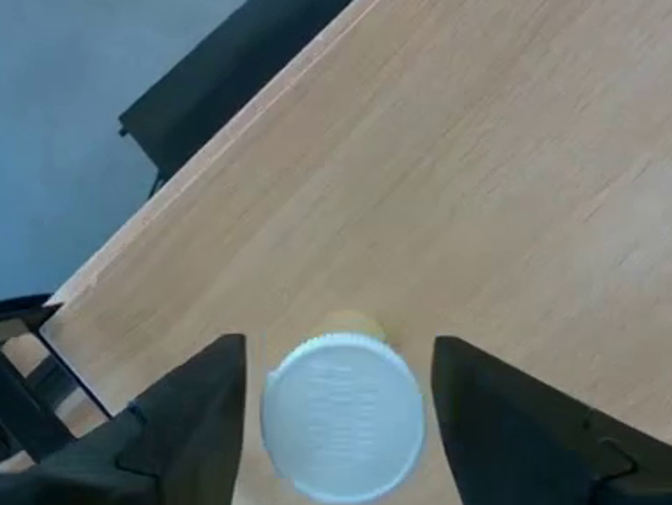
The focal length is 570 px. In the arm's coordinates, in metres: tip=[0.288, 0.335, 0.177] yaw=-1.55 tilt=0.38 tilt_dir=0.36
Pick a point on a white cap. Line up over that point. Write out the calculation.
White cap: pixel (343, 401)
Where the gripper would land: (351, 364)
Gap right in the image ~ 0.000 m
Gap up in the image ~ -0.003 m
Image right, in the arm's axes = (cos(yaw), sin(yaw)) = (cos(-1.55), sin(-1.55)) = (0.021, -1.000)
Image up, in the arm's axes = (-sin(yaw), cos(yaw)) = (1.000, 0.021)
Move = gap right * image right + gap up * image up = 0.000 * (0.021, -1.000) + (-0.003) * (1.000, 0.021) = (-0.003, 0.000) m
Goal = tip + move = (0.288, 0.335) + (-0.003, 0.000) = (0.285, 0.335) m
Distance to move = sqrt((-0.003)**2 + 0.000**2) = 0.003 m
Already lined up (within 0.02 m)? 0.003 < 0.02, so yes
